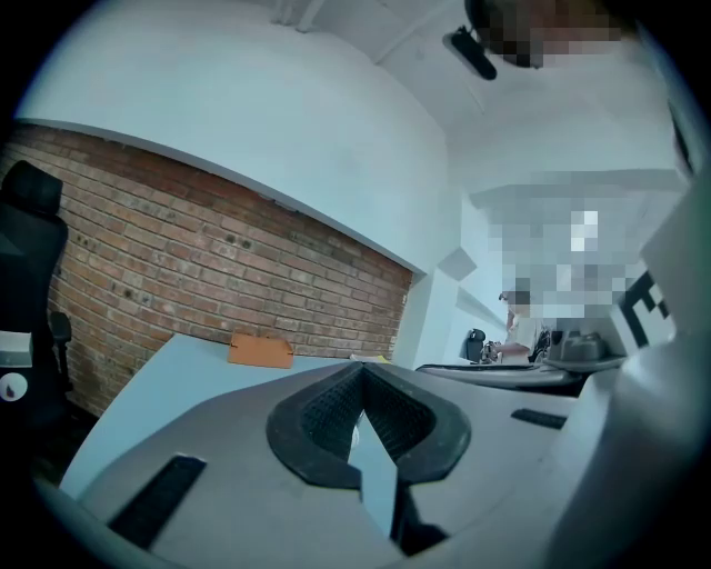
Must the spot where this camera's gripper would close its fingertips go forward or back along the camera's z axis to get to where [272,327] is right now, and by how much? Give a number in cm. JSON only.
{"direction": "forward", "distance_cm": 59.2}

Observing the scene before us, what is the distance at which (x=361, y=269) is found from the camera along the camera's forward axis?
3.165 ft

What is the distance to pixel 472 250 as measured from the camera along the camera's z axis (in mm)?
1082

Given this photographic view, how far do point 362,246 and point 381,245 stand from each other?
13.9 cm

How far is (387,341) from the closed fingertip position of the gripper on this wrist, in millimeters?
1075

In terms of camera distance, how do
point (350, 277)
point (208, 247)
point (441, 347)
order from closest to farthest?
point (208, 247), point (350, 277), point (441, 347)

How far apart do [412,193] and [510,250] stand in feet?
10.711

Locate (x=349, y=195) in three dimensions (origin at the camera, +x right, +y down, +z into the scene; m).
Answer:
(-0.040, -0.416, 0.737)

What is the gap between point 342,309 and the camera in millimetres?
906

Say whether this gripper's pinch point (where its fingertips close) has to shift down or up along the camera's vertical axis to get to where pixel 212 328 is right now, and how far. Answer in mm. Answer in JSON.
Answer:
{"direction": "down", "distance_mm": 135}

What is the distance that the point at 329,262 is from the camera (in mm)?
850

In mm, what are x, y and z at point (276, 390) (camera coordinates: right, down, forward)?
(-40, 53, 70)

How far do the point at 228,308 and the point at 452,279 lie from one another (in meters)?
1.426

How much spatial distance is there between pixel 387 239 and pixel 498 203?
1100mm

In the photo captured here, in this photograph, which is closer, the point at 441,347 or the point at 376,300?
the point at 376,300

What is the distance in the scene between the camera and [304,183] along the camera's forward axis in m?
0.617

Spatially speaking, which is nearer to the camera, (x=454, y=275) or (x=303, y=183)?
(x=303, y=183)

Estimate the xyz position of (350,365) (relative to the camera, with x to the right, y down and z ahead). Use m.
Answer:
(-0.005, 0.053, 0.103)

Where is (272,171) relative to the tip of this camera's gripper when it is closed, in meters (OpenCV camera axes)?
(-0.339, -0.487, 0.431)

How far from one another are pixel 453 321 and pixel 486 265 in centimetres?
90.2

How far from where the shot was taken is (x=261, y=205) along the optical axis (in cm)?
64.6

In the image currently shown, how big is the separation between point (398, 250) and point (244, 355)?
879 mm

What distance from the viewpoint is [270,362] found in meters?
0.559

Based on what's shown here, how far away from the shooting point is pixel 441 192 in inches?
47.12

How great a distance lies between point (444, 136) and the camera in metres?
1.339

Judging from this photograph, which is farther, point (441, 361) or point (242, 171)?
point (441, 361)

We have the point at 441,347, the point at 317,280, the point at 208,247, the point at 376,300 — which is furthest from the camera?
the point at 441,347
